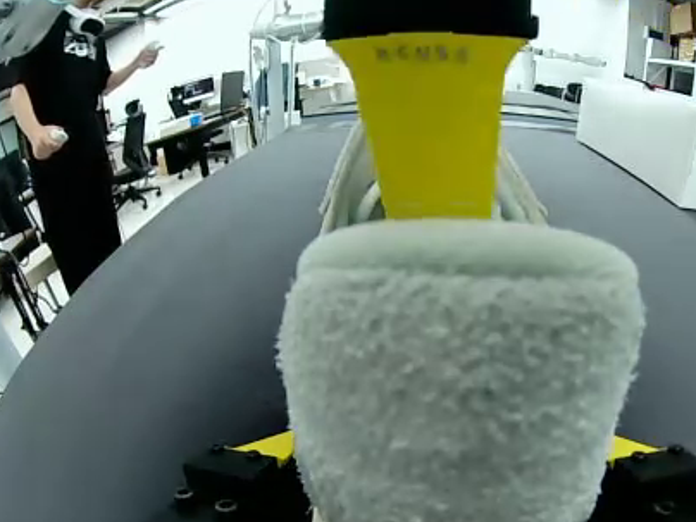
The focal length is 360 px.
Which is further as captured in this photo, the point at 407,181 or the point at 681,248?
the point at 681,248

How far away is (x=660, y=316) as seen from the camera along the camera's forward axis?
0.163 meters

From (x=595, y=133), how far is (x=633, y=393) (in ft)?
1.945

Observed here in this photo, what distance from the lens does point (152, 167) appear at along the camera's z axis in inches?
171.76

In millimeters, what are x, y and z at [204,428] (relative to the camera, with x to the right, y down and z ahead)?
(-74, 75, 152)

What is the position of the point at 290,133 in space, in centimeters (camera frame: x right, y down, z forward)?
(-15.3, -30.7, 84.1)

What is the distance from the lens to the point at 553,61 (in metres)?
3.033

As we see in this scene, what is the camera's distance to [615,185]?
37.6cm

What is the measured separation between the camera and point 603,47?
3081 mm

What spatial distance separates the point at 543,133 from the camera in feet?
2.207

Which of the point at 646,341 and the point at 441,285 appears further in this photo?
the point at 646,341

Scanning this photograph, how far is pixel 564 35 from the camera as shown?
3163 mm

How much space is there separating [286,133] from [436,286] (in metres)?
0.889

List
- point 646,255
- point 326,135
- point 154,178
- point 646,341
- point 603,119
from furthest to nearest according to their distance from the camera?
point 154,178
point 326,135
point 603,119
point 646,255
point 646,341

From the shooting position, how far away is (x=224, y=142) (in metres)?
4.363

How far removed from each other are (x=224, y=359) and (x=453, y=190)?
0.557 ft

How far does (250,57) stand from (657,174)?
204.5cm

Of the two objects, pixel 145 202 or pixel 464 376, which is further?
pixel 145 202

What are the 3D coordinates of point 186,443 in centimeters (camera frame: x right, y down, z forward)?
(-8.2, 8.1, 14.5)

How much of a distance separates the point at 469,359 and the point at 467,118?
0.038 m

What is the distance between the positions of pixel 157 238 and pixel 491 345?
40.8 cm

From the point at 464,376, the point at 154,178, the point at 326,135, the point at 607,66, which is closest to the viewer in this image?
the point at 464,376

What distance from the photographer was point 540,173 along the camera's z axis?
16.44 inches
